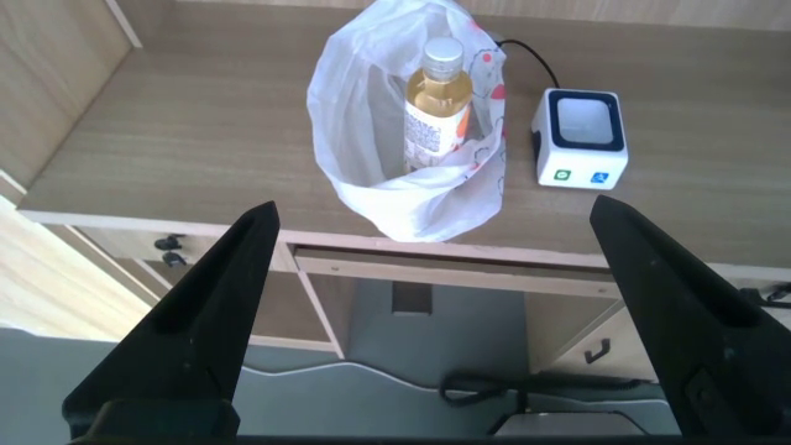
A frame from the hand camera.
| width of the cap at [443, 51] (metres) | 0.036 |
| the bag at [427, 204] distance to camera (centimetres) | 43.3 |
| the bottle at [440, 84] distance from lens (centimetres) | 39.4 |
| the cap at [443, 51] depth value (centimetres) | 37.7 |
